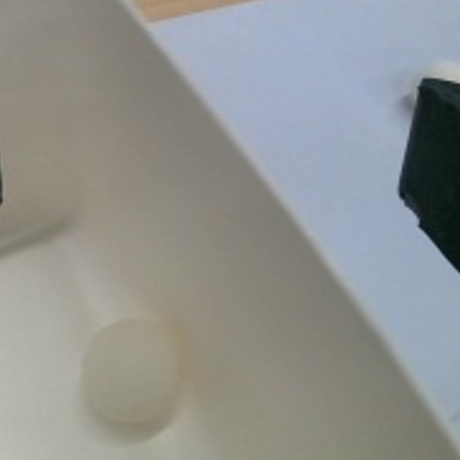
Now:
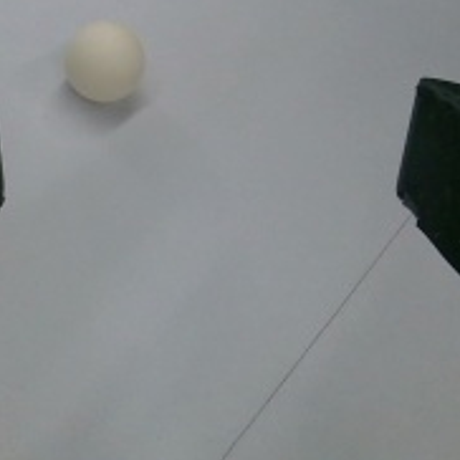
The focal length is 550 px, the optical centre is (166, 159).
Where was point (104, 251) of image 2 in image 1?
hidden
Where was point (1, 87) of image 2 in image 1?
[355, 91]
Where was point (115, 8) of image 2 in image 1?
[434, 54]
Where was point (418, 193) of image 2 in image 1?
on the gripper
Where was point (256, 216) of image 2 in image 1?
out of view
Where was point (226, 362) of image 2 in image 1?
out of view
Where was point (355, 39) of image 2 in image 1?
out of view
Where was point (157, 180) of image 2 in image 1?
out of view
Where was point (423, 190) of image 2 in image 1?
on the gripper
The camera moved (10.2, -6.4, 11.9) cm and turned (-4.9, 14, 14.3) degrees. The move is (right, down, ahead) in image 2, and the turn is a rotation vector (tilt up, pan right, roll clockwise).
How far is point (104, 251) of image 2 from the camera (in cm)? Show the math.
In image 1: hidden, so can't triangulate
Depth ≈ 23.6 cm
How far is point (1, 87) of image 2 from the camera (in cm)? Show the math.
In image 1: (355, 91)
Lens distortion: small
Without the rotation = (355, 91) rotated by (4.9, -14, -14.3) degrees = (190, 20)
Disparity in x = 190 − 1 = 189 px
Pixels from centre = 190 − 166 = 24 px
Depth = (focal length × move right − pixels from centre × move ahead) ÷ disparity = (550 × 10.2 − 24 × 11.9) ÷ 189 = (5610 − 285.6) ÷ 189 = 5324.4 ÷ 189 = 28.2 cm
